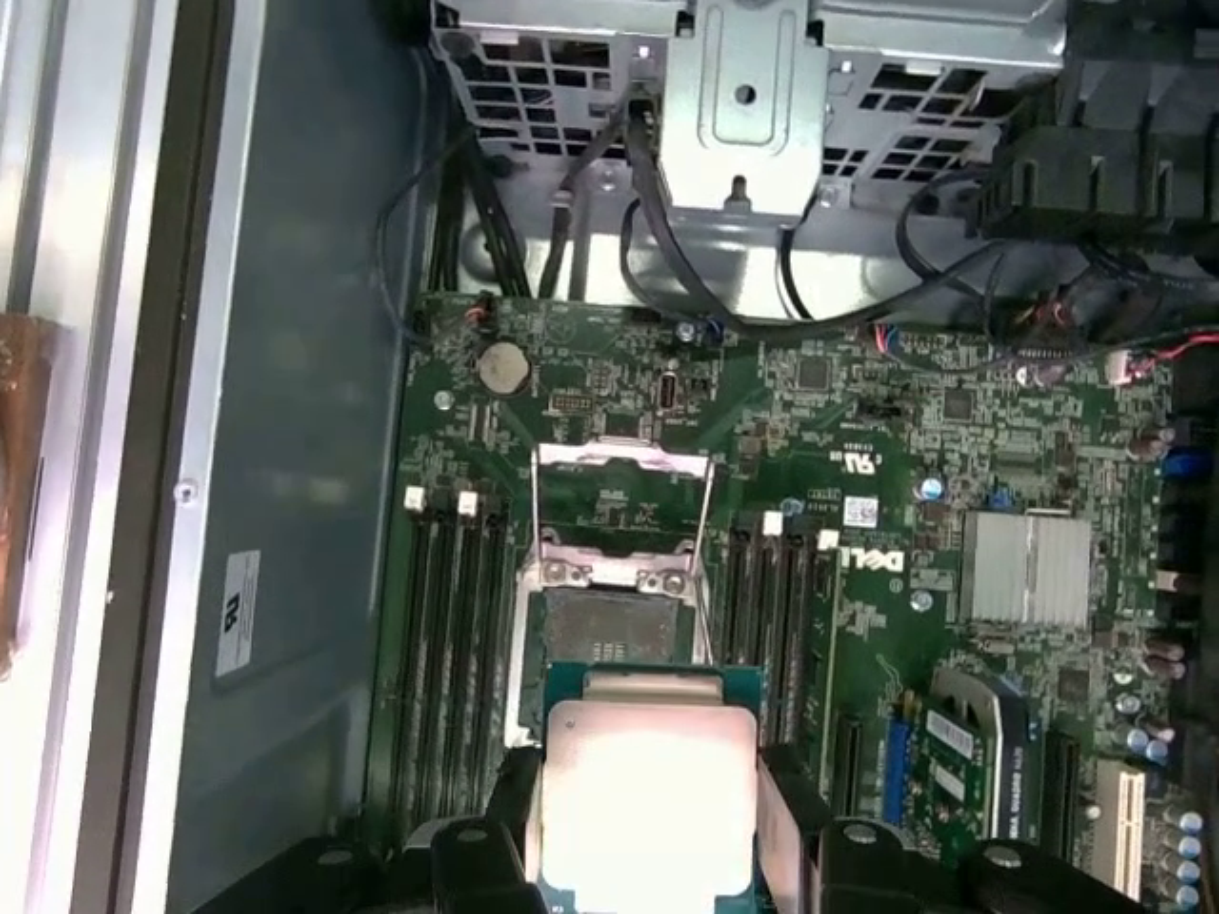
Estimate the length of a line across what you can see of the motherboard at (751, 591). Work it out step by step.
True size: about 30.1 cm
Endpoints: (387, 568), (1155, 618)
Size in pixels = sqrt((1155 - 387)^2 + (618 - 568)^2) = 770 px
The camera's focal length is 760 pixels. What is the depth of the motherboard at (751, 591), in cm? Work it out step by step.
Depth = focal length * true size / size in pixels = 760 * 30.1 / 770 = 29.7 cm
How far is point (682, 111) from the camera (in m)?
0.224
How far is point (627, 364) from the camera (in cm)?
30.3
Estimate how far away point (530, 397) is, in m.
0.303
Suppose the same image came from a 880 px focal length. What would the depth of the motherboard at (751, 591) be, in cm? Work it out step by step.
Depth = focal length * true size / size in pixels = 880 * 30.1 / 770 = 34.4 cm
